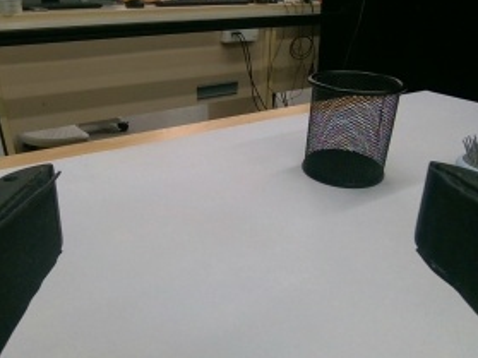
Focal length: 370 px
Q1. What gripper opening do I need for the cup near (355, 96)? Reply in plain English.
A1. Something like 7.5 cm.

